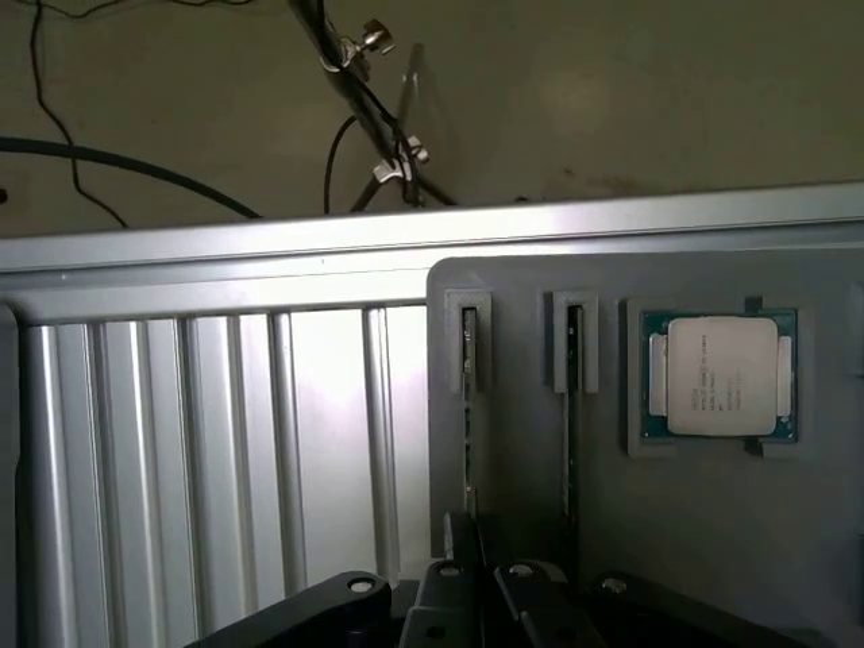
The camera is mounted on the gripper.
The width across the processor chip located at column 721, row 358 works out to 3.9 cm.
